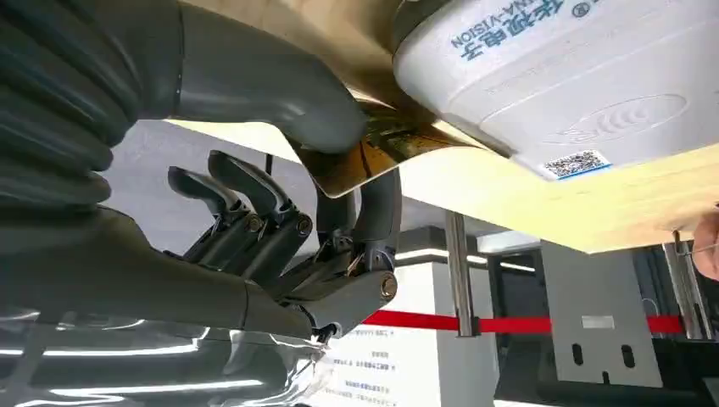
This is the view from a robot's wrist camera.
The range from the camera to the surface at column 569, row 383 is 874 mm.
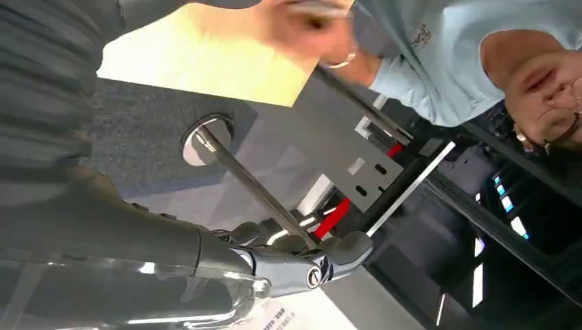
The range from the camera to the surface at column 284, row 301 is 3251 mm.
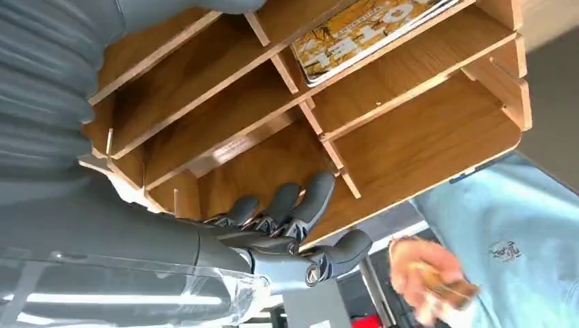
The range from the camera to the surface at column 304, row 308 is 1014 mm.
